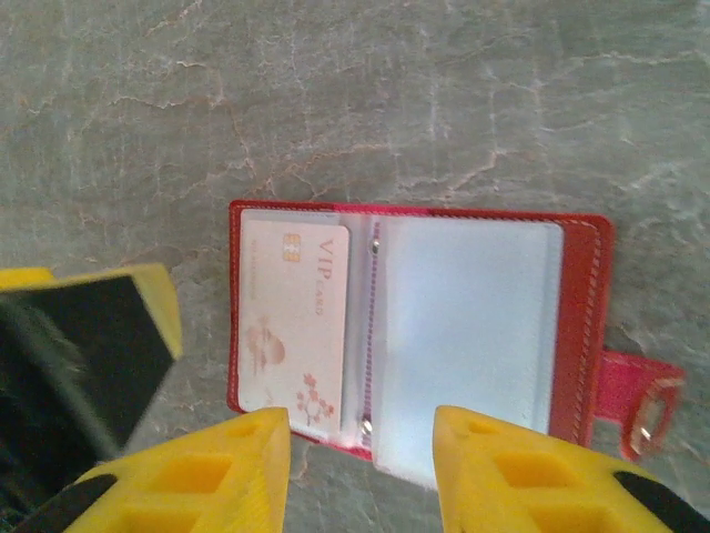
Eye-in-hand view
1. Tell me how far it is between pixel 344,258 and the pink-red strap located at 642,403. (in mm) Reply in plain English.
Pixel 344,258 and the pink-red strap located at 642,403 sit about 108 mm from each other.
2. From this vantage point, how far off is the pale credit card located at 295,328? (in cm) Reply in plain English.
From the lens, the pale credit card located at 295,328 is about 18.4 cm away.
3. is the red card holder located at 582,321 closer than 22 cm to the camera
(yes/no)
yes
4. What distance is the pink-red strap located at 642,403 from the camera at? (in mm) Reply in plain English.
From the viewpoint of this photo, the pink-red strap located at 642,403 is 127 mm away.
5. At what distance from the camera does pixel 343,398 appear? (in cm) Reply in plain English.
The camera sees pixel 343,398 at a depth of 17.5 cm.
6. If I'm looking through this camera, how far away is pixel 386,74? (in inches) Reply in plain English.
From the viewpoint of this photo, pixel 386,74 is 6.5 in away.
